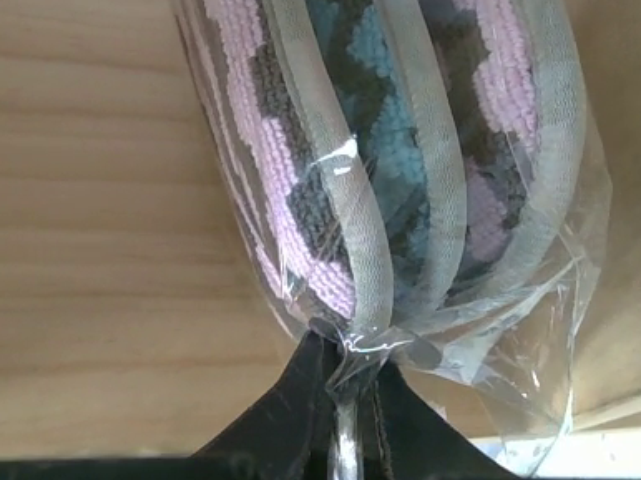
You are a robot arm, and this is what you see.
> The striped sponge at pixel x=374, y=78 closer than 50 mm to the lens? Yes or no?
no
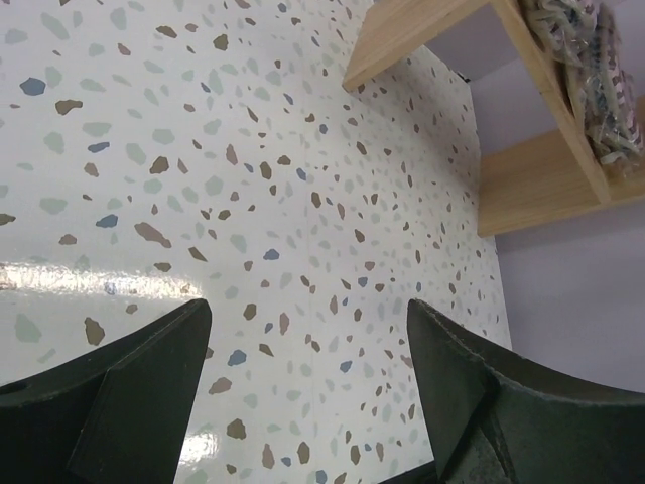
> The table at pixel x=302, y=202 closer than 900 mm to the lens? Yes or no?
yes
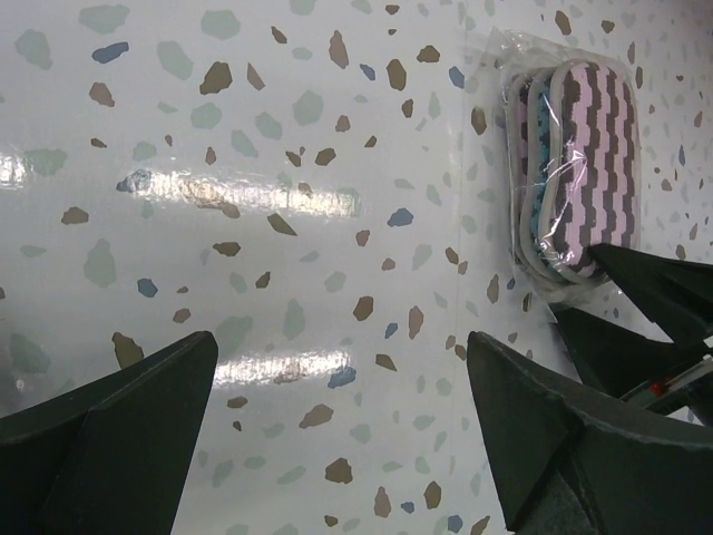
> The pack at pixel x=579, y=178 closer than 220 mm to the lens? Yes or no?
no
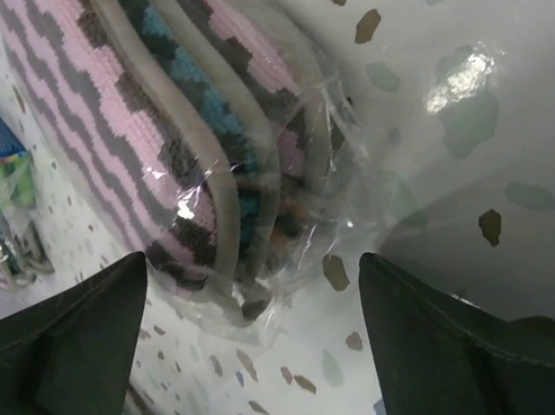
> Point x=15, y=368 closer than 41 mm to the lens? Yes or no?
no
